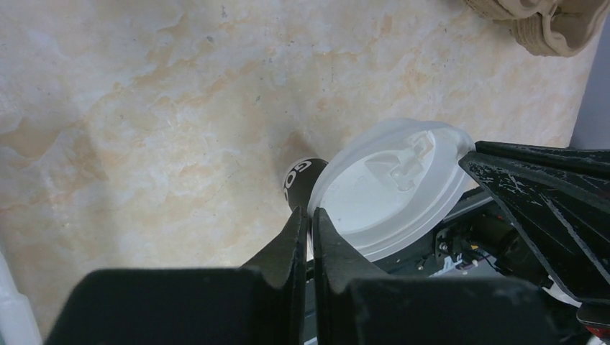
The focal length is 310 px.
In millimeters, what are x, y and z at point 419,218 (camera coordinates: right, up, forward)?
(63, -26, 178)

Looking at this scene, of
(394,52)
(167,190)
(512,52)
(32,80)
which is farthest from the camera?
(512,52)

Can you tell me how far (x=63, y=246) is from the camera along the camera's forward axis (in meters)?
0.287

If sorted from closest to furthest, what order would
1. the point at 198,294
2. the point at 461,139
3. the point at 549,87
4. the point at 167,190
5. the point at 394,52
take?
the point at 198,294 < the point at 461,139 < the point at 167,190 < the point at 394,52 < the point at 549,87

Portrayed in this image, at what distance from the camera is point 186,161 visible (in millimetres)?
305

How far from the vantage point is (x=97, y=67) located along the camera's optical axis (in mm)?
246

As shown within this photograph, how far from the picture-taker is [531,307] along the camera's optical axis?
0.101 ft

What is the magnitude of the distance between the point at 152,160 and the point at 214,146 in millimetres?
58

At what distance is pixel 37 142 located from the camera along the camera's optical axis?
0.817 feet

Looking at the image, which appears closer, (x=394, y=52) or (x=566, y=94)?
(x=394, y=52)

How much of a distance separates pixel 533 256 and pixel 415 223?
38.7 cm

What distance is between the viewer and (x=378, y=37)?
0.340 meters

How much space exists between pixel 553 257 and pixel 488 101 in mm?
376

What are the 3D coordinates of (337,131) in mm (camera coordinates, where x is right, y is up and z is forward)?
(32, 48, 366)

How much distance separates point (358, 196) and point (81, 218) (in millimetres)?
268

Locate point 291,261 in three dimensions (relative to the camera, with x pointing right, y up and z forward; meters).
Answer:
(-0.005, -0.024, 0.082)

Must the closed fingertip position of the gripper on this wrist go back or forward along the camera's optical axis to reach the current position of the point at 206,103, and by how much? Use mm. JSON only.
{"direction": "forward", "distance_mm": 143}

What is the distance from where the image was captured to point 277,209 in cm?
37.2

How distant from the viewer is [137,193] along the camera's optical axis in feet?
0.974

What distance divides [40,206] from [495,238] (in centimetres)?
59.1

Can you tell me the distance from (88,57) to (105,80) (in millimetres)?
20

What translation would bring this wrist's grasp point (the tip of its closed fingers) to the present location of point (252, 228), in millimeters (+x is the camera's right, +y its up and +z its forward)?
(-68, -47, 219)

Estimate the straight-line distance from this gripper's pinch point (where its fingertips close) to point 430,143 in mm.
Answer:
71

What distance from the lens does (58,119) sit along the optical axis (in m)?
0.249

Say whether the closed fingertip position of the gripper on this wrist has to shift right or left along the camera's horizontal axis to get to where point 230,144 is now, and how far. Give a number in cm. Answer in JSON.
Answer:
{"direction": "left", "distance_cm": 8.1}

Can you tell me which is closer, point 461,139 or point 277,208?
point 461,139

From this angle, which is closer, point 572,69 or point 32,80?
point 32,80
